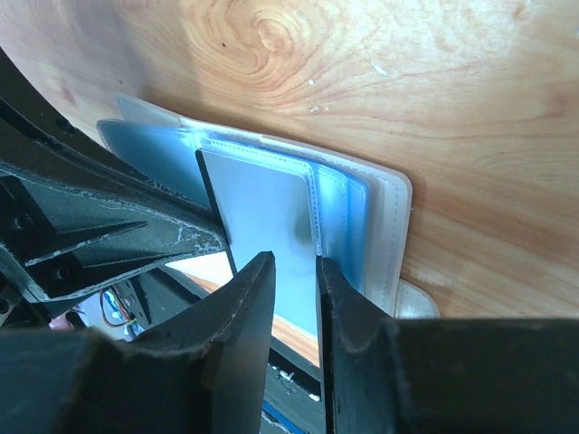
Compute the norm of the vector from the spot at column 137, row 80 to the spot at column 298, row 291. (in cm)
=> Approximately 12.8 centimetres.
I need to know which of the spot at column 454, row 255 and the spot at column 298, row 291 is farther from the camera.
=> The spot at column 298, row 291 lies farther out.
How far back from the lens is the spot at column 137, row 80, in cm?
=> 19.1 centimetres.
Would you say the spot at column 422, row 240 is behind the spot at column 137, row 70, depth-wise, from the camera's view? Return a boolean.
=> false
